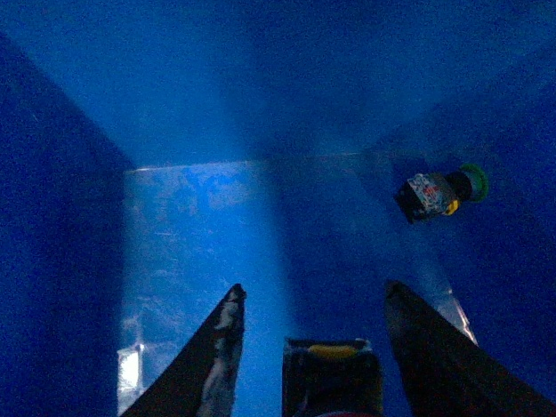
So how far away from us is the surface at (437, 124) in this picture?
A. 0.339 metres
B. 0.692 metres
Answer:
A. 0.339 metres
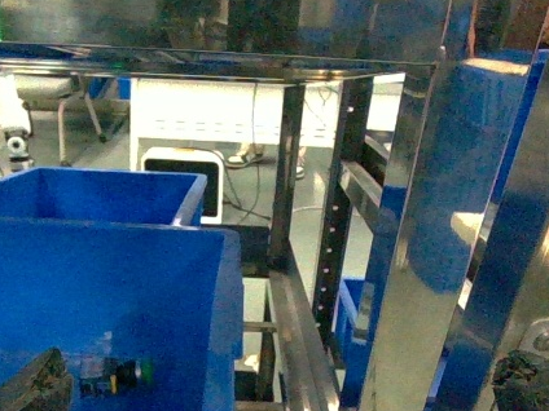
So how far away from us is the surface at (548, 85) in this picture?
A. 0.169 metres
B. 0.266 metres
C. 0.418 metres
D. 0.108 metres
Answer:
B. 0.266 metres
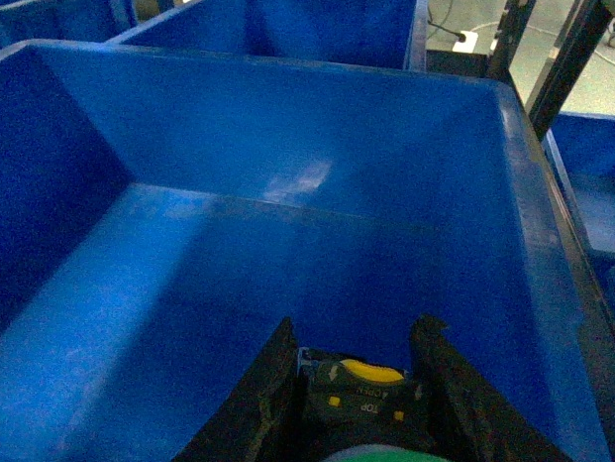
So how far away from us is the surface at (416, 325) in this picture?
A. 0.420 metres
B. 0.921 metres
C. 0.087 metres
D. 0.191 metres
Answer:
C. 0.087 metres
